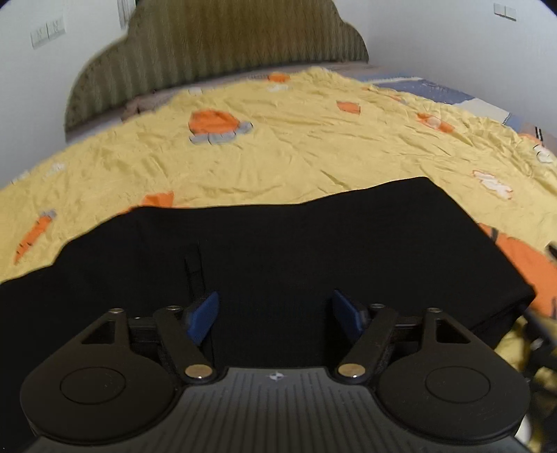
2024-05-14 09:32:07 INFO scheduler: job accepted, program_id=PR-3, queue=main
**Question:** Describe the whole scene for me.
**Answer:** A black garment that looks like a pair of pants lies on a bed with a yellow patterned bedspread. A headboard stands behind it against a pale wall. Black gripper parts show along the bottom of the view.

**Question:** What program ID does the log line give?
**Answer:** The program ID in the log line is PR-3.

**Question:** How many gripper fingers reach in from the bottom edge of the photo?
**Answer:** Two gripper fingers reach in from the bottom edge.

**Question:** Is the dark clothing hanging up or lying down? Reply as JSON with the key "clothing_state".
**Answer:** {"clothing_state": "lying down"}

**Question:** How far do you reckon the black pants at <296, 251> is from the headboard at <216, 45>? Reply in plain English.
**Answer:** I get 1.357 metres.

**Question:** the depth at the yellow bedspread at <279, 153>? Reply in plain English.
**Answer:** About 0.319 metres from the camera.

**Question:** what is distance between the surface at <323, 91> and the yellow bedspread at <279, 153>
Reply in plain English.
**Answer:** Around 0.367 metres.

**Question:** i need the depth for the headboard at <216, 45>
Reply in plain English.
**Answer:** The depth is 1.073 metres.

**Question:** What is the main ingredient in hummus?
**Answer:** Chickpeas

